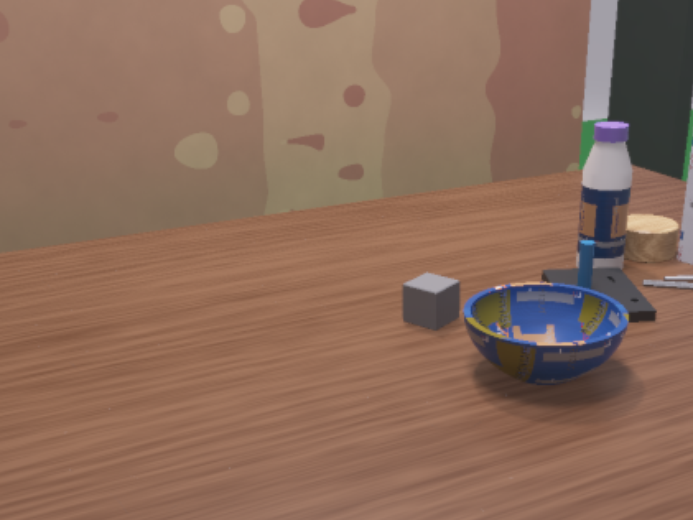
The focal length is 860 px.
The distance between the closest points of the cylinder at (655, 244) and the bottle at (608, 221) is 10 mm.
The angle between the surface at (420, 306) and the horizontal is 90°.
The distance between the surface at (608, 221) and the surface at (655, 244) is 69 mm.
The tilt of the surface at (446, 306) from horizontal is 90°.
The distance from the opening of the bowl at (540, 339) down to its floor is 39 mm.
